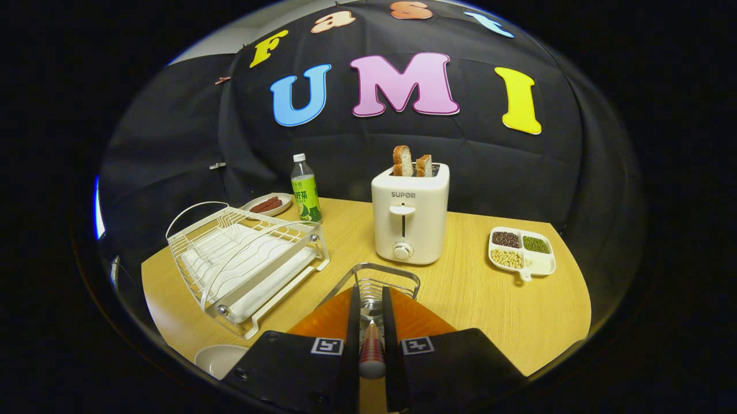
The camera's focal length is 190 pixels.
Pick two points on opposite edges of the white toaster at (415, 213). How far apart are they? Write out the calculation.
Actual span ~ 11.3 cm
Edges: (373, 213), (445, 213)
Span in the image = 445 - 373 = 72 px
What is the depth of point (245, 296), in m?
0.242
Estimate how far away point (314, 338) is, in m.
0.065
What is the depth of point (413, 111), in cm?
50.1
